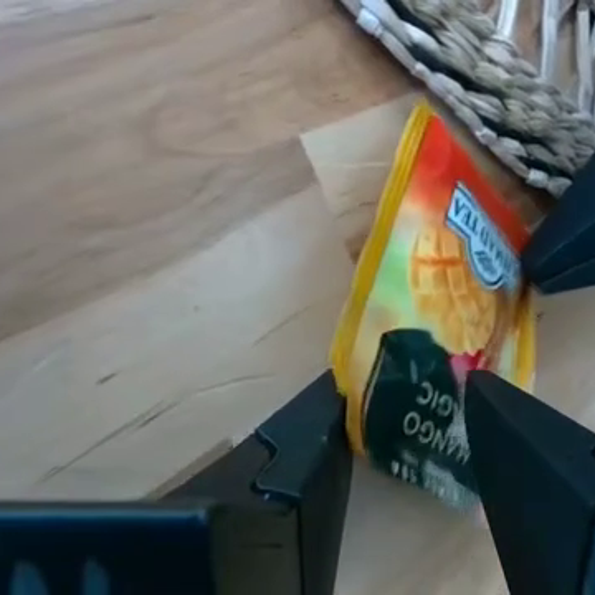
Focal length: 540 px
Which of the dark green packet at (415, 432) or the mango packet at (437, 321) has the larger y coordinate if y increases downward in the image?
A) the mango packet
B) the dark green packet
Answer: B
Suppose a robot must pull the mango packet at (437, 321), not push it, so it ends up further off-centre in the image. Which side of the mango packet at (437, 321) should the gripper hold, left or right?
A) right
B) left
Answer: A
